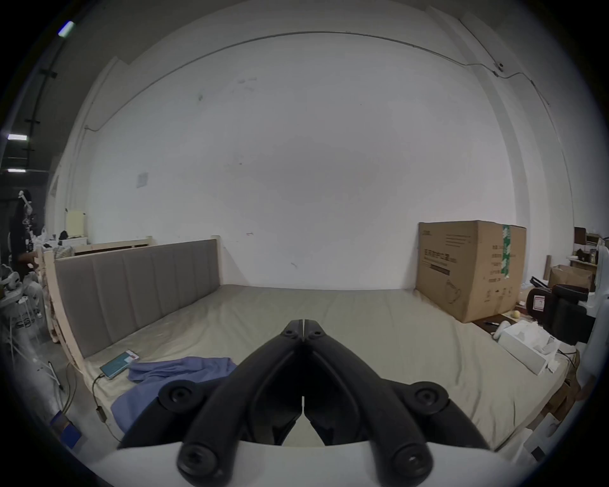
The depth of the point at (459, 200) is 110.1 centimetres.
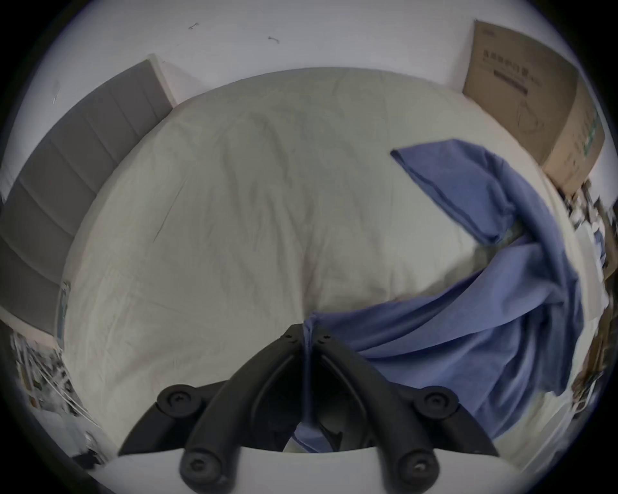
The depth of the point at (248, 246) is 14.7 centimetres.
